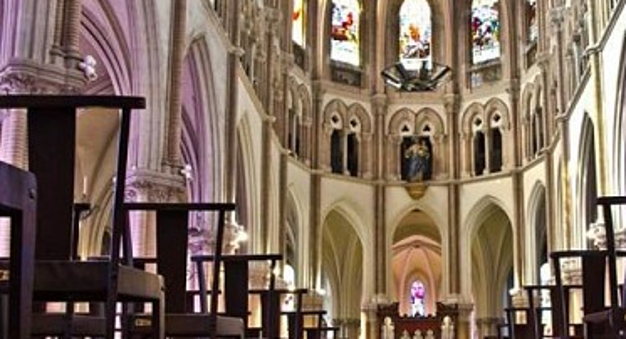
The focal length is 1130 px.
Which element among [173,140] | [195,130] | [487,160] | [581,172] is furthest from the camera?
[487,160]

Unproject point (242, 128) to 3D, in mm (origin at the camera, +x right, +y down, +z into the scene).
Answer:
(-1451, -857, 23589)

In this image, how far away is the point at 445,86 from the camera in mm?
31901

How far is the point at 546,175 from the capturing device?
93.0ft

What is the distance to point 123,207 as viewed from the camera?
465 cm

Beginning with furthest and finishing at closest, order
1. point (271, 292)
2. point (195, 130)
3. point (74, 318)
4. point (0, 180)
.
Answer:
point (195, 130)
point (271, 292)
point (74, 318)
point (0, 180)

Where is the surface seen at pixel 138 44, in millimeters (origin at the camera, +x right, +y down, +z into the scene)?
(-2376, -1715, 15651)

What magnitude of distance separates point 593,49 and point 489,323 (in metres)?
13.3

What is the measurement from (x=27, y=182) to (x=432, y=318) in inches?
1103

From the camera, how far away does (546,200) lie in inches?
1124

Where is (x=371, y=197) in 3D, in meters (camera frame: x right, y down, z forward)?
(1.66, 0.78, 31.71)

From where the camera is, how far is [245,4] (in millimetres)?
23763

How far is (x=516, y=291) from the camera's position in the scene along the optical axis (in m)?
27.1

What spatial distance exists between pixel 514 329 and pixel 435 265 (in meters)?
32.4

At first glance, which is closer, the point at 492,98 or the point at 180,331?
the point at 180,331

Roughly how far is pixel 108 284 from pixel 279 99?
2401 cm

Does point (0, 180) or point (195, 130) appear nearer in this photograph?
point (0, 180)

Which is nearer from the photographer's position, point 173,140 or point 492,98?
point 173,140

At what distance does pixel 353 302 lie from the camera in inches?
1404

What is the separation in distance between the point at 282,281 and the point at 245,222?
3.36m

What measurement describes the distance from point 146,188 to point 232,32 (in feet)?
22.6

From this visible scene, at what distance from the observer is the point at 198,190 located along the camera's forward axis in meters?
20.9

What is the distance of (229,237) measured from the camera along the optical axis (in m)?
20.5
